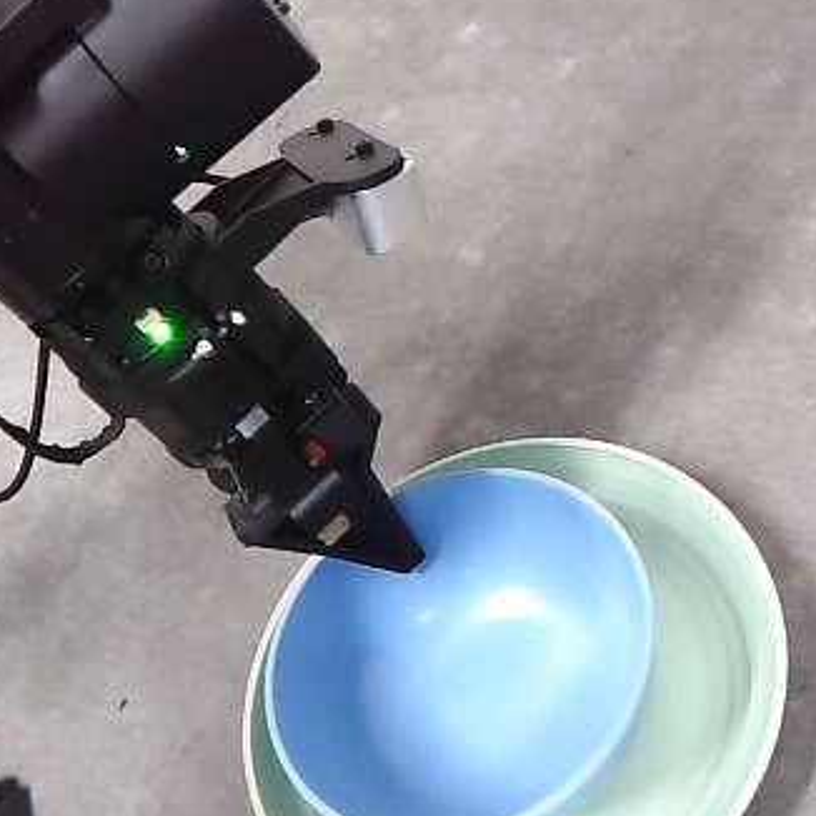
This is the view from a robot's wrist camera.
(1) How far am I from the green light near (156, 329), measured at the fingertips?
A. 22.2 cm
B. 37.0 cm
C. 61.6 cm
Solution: A
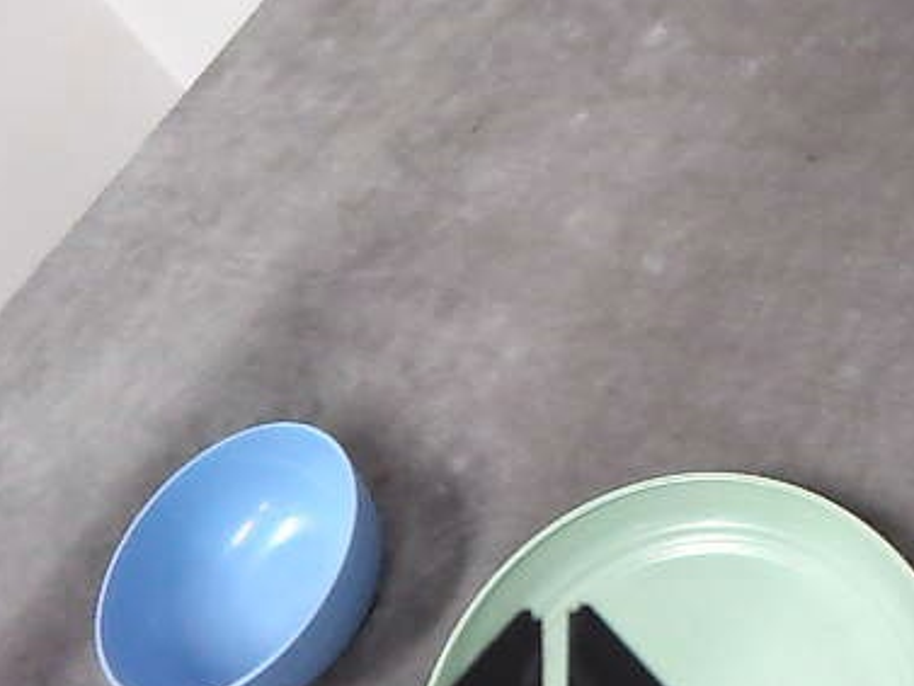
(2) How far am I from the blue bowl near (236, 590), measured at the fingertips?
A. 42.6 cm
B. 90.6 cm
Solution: A
